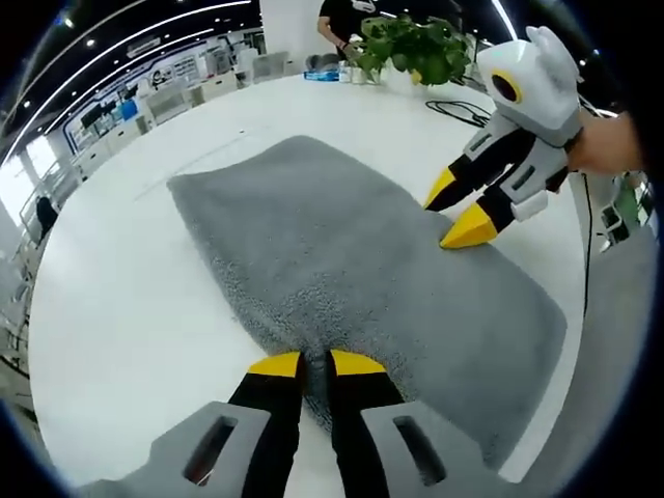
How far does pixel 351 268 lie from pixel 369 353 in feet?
0.189

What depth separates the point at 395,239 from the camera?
0.539ft

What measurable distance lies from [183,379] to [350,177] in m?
0.225

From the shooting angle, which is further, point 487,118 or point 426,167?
point 487,118

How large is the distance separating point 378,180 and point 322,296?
137mm

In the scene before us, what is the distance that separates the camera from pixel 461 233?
14.4 cm

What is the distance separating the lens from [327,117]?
1.183 ft

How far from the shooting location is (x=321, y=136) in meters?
0.304

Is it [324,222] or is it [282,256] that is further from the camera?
[324,222]

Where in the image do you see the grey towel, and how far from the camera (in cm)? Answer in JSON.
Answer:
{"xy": [353, 259], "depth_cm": 15.1}

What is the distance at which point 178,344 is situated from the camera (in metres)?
0.129

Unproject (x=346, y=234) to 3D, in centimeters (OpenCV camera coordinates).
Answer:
(1.6, -1.4, 16.5)

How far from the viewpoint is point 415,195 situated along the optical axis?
0.701 feet

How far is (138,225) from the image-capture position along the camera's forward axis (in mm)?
213

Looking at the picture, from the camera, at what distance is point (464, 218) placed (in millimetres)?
143

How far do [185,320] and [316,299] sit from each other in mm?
107

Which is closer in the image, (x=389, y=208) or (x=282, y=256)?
(x=282, y=256)

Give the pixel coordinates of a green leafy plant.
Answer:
(420, 47)

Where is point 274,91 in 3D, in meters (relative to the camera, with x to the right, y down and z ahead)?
(-0.169, -0.538, 0.574)

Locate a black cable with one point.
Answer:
(462, 107)

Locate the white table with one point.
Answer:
(125, 280)
